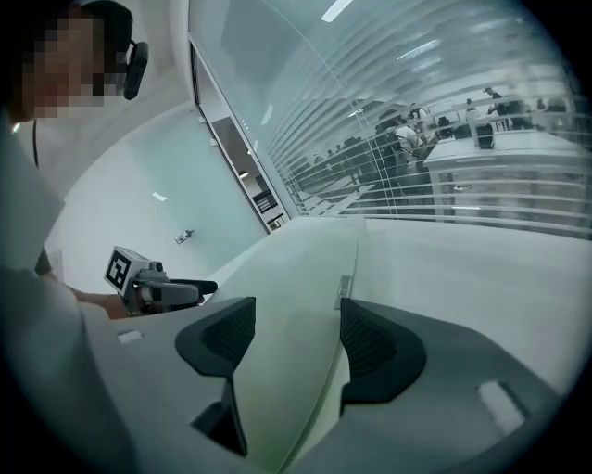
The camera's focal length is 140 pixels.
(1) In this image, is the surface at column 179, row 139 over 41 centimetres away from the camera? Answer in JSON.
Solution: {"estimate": true}
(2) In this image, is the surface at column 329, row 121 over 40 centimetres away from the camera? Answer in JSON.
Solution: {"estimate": false}
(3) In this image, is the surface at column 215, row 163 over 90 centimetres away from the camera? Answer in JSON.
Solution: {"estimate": true}
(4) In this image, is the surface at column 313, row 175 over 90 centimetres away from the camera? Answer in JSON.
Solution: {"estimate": false}
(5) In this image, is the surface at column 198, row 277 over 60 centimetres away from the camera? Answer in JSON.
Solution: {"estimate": true}
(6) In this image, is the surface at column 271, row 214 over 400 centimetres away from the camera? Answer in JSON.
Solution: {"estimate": false}
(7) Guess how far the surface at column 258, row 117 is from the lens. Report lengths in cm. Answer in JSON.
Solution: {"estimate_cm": 43.4}
